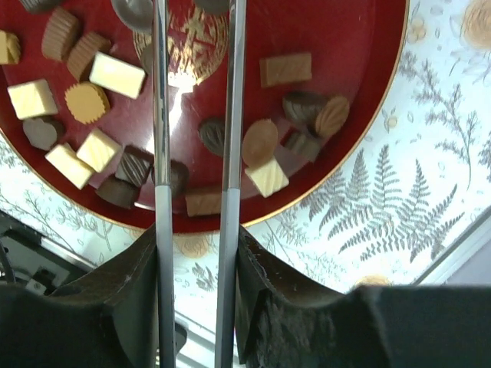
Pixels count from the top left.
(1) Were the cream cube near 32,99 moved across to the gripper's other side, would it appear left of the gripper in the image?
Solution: no
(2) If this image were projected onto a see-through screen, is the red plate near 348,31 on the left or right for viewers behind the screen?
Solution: left
